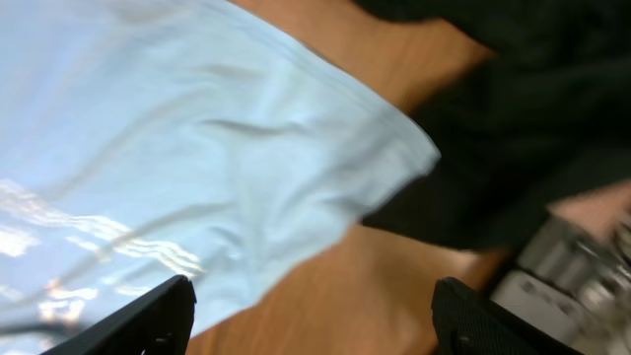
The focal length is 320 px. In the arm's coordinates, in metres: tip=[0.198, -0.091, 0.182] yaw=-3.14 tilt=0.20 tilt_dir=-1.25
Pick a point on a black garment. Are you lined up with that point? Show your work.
Black garment: at (526, 124)
Where the gripper would land: (327, 163)
Offset right in the picture ≈ 0.160 m
Offset up in the picture ≈ 0.038 m
Picture right, in the arm's axes = (cos(yaw), sin(yaw)) = (cos(-3.14), sin(-3.14)) = (-1.000, -0.002)
Picture up, in the arm's axes = (-sin(yaw), cos(yaw)) = (0.002, -1.000)
Move = offset right × picture right + offset up × picture up = 0.160 × (-1.000, -0.002) + 0.038 × (0.002, -1.000) = (-0.160, -0.038) m
Target = tip + move = (0.198, -0.091) + (-0.160, -0.038) = (0.038, -0.129) m
Distance to move = √((-0.160)² + (-0.038)²) = 0.164 m
Lined up (within 0.02 m)? 0.164 ≥ 0.02, so no
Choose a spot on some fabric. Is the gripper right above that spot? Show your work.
Fabric: at (202, 152)
Where the gripper would land: (327, 163)
Offset right in the picture ≈ -0.114 m
Offset up in the picture ≈ 0.008 m
Picture right, in the arm's axes = (cos(yaw), sin(yaw)) = (cos(-3.14), sin(-3.14)) = (-1.000, -0.002)
Picture up, in the arm's axes = (-sin(yaw), cos(yaw)) = (0.002, -1.000)
Move = offset right × picture right + offset up × picture up = -0.114 × (-1.000, -0.002) + 0.008 × (0.002, -1.000) = (0.114, -0.008) m
Target = tip + move = (0.198, -0.091) + (0.114, -0.008) = (0.312, -0.099) m
Distance to move = √(0.114² + (-0.008)²) = 0.114 m
Lined up (within 0.02 m)? 0.114 ≥ 0.02, so no
